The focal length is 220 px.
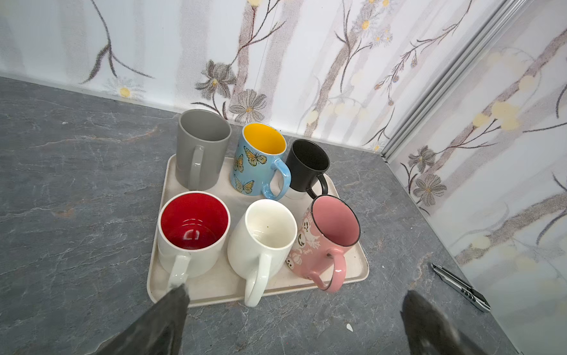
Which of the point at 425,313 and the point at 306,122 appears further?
the point at 306,122

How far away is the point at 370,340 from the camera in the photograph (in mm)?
349

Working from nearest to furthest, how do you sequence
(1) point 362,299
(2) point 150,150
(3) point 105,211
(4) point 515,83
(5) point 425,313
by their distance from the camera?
(5) point 425,313, (3) point 105,211, (1) point 362,299, (2) point 150,150, (4) point 515,83

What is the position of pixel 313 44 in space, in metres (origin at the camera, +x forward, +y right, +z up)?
(0.543, 0.078, 0.317)

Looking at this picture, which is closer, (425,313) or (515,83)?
(425,313)

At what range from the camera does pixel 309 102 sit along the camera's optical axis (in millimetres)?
654

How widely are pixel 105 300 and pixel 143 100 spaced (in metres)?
0.43

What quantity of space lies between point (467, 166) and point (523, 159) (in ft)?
0.40

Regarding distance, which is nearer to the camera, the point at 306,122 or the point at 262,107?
the point at 262,107

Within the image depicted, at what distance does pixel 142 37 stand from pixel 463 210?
3.072 ft

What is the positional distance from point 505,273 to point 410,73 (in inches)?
23.45

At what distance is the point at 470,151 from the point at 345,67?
452mm

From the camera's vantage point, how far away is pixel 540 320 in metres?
0.48

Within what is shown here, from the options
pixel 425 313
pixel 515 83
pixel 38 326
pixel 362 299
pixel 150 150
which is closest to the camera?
pixel 425 313

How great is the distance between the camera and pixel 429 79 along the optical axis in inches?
27.76

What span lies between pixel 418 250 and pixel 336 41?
55.0 cm

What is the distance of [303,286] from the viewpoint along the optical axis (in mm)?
364

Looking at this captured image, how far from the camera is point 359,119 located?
0.75m

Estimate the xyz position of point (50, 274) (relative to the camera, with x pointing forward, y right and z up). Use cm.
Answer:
(26.4, -26.8, -10.4)

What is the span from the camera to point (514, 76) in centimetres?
55.0

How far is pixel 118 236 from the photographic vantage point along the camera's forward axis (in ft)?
1.03

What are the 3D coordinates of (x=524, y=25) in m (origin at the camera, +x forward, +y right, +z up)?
(0.539, 0.646, 0.380)

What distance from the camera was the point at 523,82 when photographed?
0.53 meters
